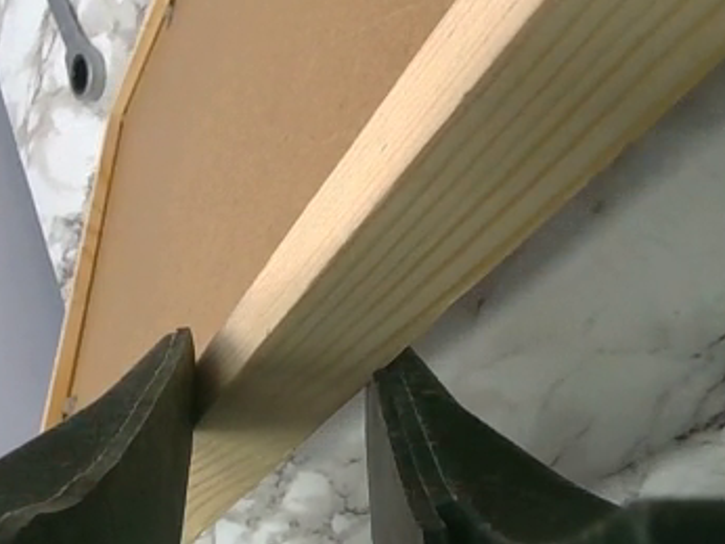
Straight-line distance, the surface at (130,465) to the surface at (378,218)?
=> I get 1.6 inches.
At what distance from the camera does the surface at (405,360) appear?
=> It's 5.1 inches away.
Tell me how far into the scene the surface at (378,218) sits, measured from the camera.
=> Estimated at 4.0 inches.
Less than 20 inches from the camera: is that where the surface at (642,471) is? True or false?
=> True.
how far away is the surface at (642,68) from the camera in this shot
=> Estimated at 3.2 inches.
